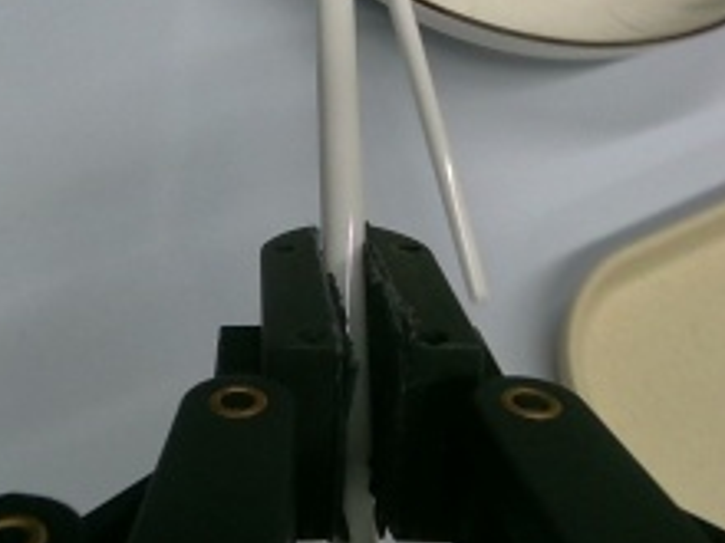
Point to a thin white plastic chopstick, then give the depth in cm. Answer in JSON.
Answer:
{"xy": [337, 97], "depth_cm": 10.4}

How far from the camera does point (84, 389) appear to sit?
177 mm

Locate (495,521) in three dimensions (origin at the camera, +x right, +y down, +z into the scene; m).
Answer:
(0.012, 0.023, 0.068)

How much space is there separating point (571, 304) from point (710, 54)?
0.378ft

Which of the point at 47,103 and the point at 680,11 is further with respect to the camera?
the point at 680,11

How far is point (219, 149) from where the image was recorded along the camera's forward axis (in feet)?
0.67

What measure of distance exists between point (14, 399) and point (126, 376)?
0.03 m

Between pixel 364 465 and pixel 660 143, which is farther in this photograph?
pixel 660 143

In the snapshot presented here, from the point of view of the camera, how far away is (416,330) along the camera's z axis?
0.260 feet

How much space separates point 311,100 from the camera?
215 millimetres

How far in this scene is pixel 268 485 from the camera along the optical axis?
58mm

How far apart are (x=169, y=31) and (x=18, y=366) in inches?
4.37

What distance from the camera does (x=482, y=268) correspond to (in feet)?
0.67

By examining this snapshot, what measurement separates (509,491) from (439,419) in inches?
0.57

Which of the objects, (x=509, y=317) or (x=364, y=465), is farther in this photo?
(x=509, y=317)

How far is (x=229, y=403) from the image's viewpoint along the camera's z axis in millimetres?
72

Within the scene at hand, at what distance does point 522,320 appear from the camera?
0.20 metres

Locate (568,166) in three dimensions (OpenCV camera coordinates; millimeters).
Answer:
(61, -32, 223)
